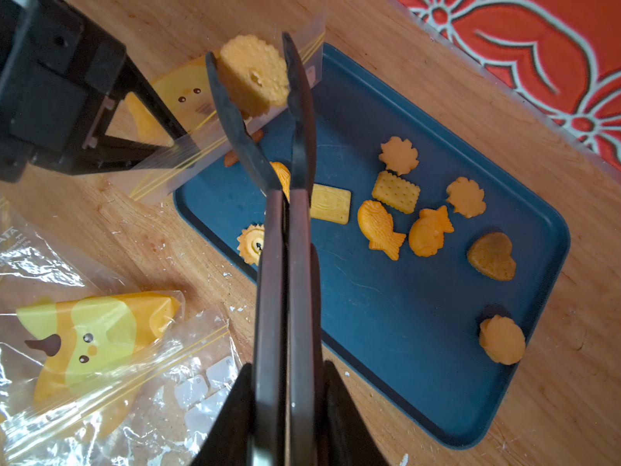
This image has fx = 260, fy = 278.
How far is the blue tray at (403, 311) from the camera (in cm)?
29.0
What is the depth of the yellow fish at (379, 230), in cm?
26.0
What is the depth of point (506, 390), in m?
0.252
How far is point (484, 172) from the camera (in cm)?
31.3
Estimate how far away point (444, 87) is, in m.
0.345
